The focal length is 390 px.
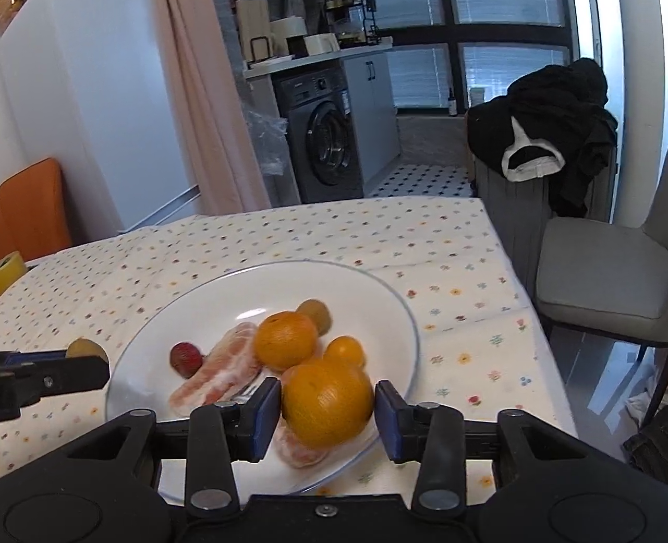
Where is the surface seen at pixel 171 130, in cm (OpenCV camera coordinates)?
(-51.7, -45.9, 111.7)

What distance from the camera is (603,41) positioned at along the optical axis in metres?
1.109

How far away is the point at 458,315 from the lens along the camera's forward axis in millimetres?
280

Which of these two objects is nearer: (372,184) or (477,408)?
(477,408)

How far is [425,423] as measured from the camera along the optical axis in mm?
97

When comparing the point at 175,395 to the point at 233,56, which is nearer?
the point at 175,395

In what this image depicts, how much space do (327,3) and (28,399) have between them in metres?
2.909

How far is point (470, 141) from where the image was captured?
1.006 metres

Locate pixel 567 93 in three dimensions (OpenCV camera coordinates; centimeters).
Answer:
(62.1, -48.4, 82.2)

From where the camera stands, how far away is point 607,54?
1.106m

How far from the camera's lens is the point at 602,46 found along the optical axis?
113.6 centimetres

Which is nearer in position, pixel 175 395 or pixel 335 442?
pixel 335 442

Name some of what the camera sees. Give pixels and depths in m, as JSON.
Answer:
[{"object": "yellow tape roll", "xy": [4, 269], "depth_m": 0.481}, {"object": "grey chair", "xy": [628, 274], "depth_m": 0.715}, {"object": "large orange", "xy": [326, 405], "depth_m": 0.122}]

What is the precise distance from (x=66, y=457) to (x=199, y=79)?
1293 millimetres

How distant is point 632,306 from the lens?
2.091 ft

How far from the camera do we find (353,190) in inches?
84.93

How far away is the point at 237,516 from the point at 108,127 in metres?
1.152

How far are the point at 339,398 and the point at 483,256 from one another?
0.844 ft
